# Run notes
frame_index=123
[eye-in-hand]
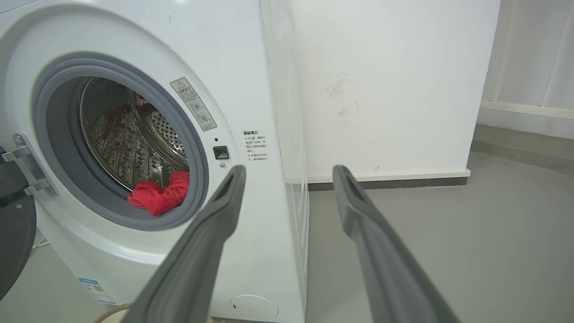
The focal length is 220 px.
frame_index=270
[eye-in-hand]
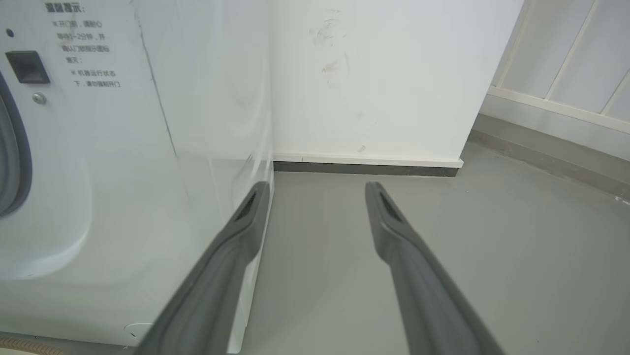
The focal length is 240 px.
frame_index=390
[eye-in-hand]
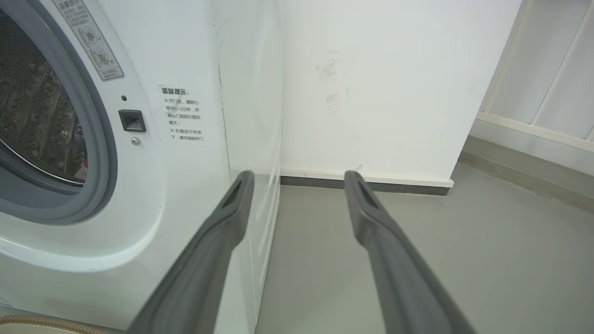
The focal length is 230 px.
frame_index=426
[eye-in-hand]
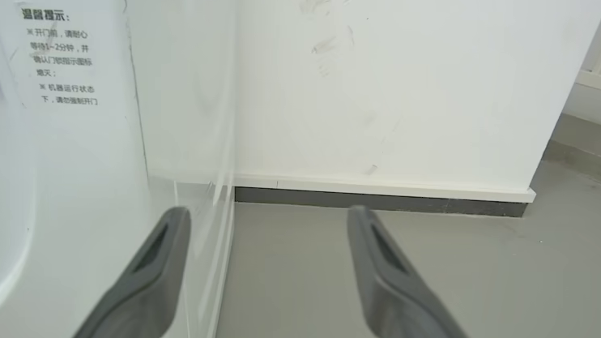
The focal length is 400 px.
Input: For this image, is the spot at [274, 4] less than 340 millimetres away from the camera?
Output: No.
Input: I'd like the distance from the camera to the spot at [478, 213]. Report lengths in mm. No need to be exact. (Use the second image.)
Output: Roughly 761 millimetres.
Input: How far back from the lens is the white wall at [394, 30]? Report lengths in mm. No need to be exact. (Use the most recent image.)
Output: Roughly 789 millimetres.
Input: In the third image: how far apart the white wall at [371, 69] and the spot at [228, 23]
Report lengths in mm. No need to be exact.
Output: Roughly 649 millimetres.
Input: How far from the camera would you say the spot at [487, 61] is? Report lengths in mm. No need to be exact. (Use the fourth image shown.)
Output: Roughly 819 millimetres.
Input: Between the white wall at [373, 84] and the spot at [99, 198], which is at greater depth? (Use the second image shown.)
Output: The white wall at [373, 84].
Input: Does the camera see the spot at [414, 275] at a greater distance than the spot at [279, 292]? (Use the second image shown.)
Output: No.
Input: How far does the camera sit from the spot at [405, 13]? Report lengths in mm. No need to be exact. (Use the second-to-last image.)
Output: Roughly 656 millimetres.
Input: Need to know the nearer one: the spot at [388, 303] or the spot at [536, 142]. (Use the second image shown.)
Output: The spot at [388, 303].
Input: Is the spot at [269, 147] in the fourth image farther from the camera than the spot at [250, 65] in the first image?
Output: Yes.
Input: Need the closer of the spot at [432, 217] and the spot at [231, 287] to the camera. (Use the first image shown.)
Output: The spot at [231, 287].
